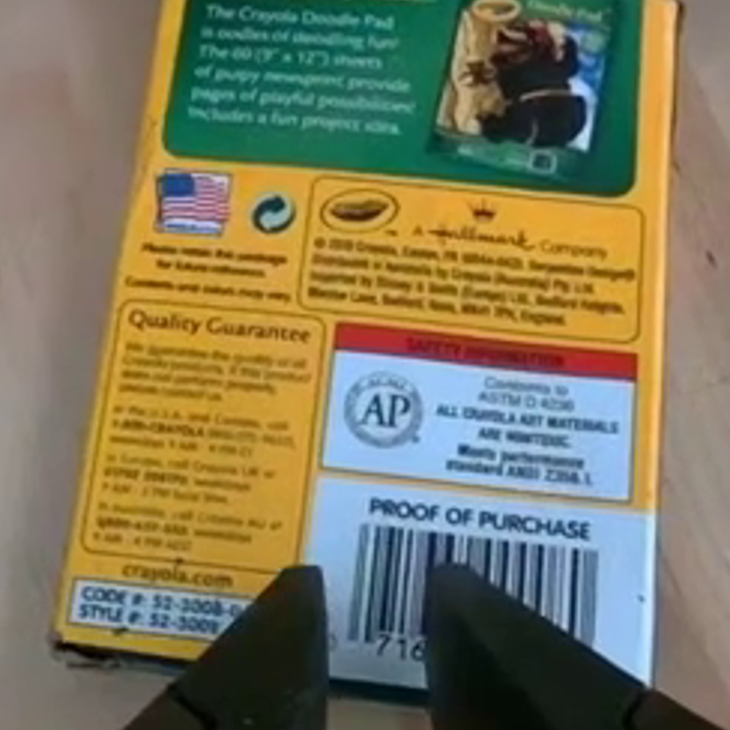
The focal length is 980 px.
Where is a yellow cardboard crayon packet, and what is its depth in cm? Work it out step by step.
Pixel: (381, 369)
Endpoints: (116, 292), (663, 314)
Span in pixels = √((663 - 116)² + (314 - 292)²) = 547 px
Real span ≈ 7.2 cm
Distance = focal length × real span / span in pixels = 980 × 7.2 / 547 = 12.9 cm
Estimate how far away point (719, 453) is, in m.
0.129
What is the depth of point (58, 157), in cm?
14.3
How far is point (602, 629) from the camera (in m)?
0.120
